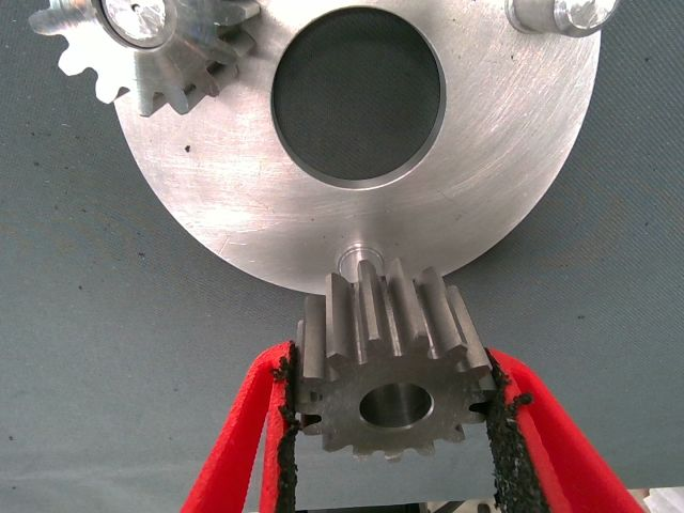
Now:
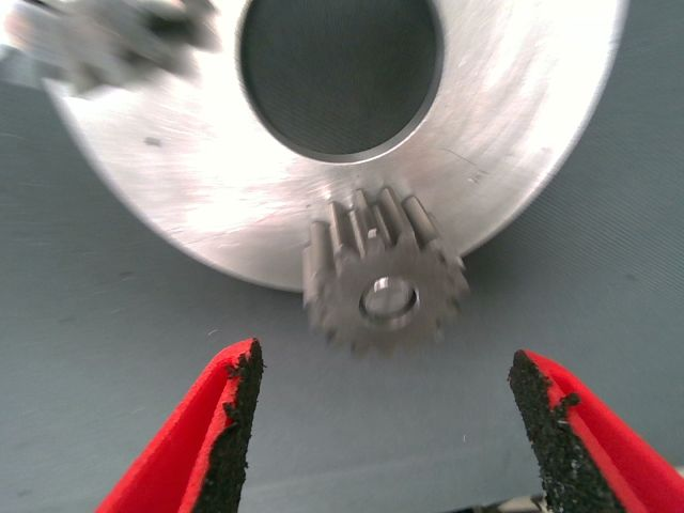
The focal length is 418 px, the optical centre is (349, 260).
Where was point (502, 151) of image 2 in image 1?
[484, 197]
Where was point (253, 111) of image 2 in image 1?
[278, 136]
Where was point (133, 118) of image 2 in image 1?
[175, 127]
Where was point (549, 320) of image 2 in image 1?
[507, 344]
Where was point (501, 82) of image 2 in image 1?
[489, 142]
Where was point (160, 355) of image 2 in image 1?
[160, 329]
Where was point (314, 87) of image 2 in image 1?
[332, 121]
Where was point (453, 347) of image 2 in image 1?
hidden
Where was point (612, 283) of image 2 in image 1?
[565, 320]
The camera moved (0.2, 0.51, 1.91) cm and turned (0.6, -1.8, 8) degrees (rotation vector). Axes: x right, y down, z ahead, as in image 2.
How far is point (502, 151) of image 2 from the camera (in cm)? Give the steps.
Same point in image 1: (484, 197)
Lens distortion: small
Without the rotation = (484, 197) rotated by (-0.6, 1.8, -8) degrees = (488, 182)
Disparity in y = 182 − 151 = 31 px
Pixels from centre = 182 − 260 = -78 px
Depth = (focal length × move down − pixels from centre × move ahead) ÷ disparity = (418 × 0.51 − (-78) × 1.91) ÷ 31 = (213.18 − (-148.98)) ÷ 31 = 362.16 ÷ 31 = 11.7 cm
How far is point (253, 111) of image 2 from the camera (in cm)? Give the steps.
Same point in image 1: (278, 136)
Lens distortion: small
Without the rotation = (278, 136) rotated by (-0.6, 1.8, -8) degrees = (276, 151)
Disparity in y = 151 − 111 = 40 px
Pixels from centre = 151 − 260 = -109 px
Depth = (focal length × move down − pixels from centre × move ahead) ÷ disparity = (418 × 0.51 − (-109) × 1.91) ÷ 40 = (213.18 − (-208.19)) ÷ 40 = 421.37 ÷ 40 = 10.5 cm
